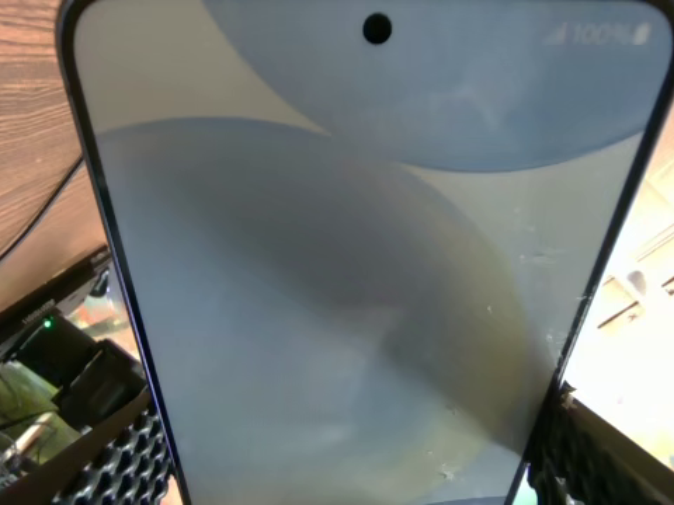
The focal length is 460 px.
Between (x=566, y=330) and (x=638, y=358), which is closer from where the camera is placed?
(x=566, y=330)

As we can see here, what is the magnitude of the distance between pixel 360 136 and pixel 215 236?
2.7 centimetres

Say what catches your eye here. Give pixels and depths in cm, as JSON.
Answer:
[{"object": "phone", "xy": [360, 282], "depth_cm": 7.4}]

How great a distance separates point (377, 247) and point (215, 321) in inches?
1.22

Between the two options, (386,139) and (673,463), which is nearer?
(386,139)

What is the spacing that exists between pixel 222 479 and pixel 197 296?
47 mm

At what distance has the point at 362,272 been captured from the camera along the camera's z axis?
7.3 cm

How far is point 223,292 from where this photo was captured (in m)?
0.076

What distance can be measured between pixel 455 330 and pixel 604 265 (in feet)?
0.083

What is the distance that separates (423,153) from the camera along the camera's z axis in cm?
6.4

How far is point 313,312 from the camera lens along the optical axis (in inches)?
3.05

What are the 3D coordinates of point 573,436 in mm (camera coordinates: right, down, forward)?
(40, 31, 77)

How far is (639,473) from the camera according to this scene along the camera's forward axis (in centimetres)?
6.3

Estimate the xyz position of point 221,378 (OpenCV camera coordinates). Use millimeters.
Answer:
(-22, 23, 85)

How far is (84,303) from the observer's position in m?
0.563

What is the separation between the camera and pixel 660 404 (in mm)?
1064

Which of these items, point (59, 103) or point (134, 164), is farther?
point (59, 103)

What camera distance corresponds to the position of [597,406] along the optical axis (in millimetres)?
1078
